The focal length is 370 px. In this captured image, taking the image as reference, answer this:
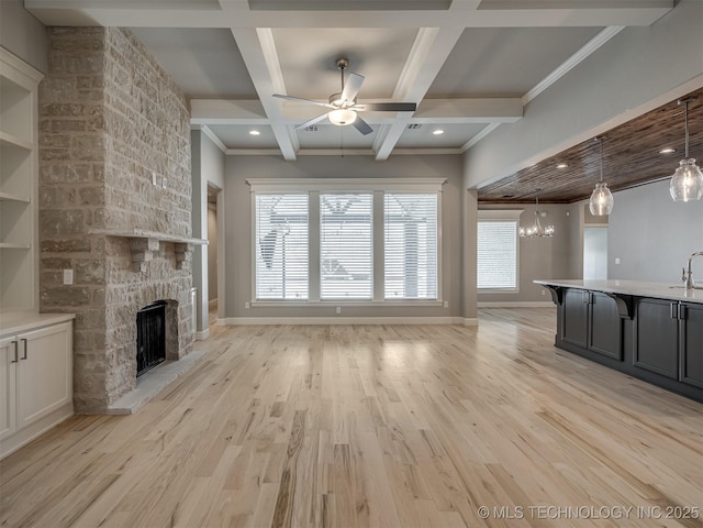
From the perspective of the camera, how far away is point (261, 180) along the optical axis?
7.16 meters

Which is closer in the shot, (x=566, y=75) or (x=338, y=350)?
(x=566, y=75)

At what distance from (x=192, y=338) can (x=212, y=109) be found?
3.12m

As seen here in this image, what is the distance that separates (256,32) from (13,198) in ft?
7.69

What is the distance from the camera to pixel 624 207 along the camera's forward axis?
321 inches

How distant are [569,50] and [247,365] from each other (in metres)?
4.92

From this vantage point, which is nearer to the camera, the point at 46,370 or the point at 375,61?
the point at 46,370

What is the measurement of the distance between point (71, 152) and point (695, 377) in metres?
5.85

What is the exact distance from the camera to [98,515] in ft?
6.15

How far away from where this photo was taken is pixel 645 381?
3.95m

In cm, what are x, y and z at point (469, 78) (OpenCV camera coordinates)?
(140, -220, 438)

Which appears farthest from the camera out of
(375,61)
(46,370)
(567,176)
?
(567,176)

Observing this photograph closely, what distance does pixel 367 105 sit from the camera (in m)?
3.89

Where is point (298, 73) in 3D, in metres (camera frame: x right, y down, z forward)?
(-0.62, -2.20, 4.25)

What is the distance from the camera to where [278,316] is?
23.6 ft

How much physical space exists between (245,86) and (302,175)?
2711mm

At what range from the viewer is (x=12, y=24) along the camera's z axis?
275 cm

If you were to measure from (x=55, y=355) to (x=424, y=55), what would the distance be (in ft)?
13.8

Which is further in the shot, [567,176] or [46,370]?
[567,176]

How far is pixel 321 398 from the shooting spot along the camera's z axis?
3428 millimetres

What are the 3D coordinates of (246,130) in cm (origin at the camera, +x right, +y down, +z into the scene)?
(-172, -219, 603)

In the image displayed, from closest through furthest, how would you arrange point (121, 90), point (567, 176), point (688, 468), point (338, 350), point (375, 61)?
point (688, 468) → point (121, 90) → point (375, 61) → point (338, 350) → point (567, 176)

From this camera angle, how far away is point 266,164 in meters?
7.20
